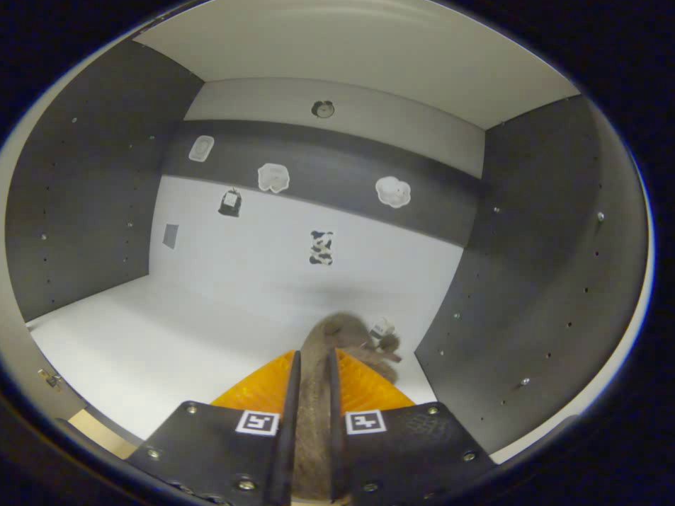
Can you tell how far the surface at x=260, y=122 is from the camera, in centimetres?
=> That's 27.1 centimetres.
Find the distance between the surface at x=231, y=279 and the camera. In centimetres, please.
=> The surface at x=231, y=279 sits about 31.8 centimetres away.
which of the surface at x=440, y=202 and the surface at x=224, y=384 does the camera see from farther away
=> The surface at x=440, y=202 is more distant.
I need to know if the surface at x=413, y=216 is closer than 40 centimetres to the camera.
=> Yes.
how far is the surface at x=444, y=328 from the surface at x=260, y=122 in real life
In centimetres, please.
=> About 43.0 centimetres apart.
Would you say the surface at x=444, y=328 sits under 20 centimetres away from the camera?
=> No.
